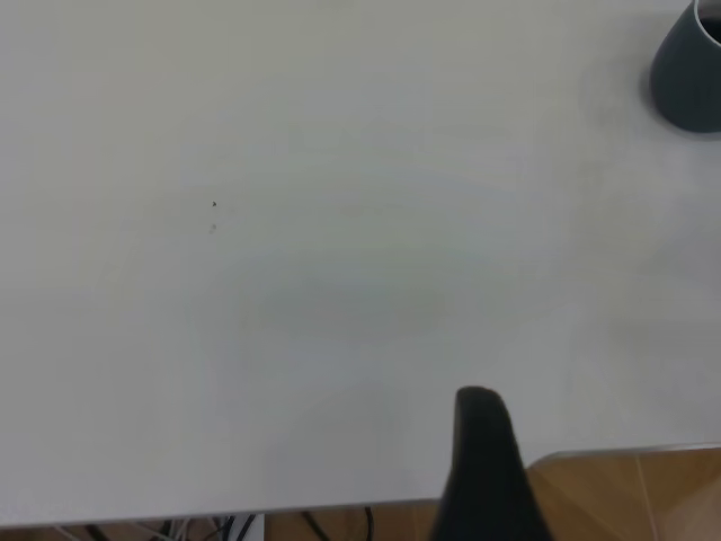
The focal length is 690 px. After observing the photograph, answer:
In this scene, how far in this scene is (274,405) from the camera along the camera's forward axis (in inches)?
18.66

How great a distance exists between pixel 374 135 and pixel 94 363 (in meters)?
0.278

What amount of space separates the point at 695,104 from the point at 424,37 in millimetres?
230

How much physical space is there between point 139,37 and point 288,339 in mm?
319

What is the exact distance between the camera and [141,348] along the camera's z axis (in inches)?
19.39

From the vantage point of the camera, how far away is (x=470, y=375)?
48.2 centimetres

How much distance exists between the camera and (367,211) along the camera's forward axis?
0.539 m

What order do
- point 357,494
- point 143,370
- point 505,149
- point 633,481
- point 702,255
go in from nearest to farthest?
point 357,494, point 143,370, point 702,255, point 505,149, point 633,481

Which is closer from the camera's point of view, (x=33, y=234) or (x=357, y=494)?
(x=357, y=494)

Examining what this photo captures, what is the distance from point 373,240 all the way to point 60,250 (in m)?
0.237

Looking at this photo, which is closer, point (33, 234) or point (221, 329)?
point (221, 329)

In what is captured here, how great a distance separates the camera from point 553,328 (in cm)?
49.6

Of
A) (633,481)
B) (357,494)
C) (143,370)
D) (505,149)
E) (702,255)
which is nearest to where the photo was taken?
(357,494)

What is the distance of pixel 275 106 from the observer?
0.582 meters

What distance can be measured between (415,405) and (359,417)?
1.52 inches

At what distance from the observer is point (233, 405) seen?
0.474m

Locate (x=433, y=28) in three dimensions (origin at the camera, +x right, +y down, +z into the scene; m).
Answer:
(0.058, -0.222, 0.617)

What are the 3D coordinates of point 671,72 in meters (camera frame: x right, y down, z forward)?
(0.237, -0.161, 0.545)

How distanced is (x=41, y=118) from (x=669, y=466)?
4.254ft

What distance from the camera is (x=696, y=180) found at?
547 millimetres

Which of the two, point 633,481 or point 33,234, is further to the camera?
point 633,481

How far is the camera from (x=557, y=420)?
1.537 feet

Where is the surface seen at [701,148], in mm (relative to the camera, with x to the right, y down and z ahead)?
(268, -105, 561)
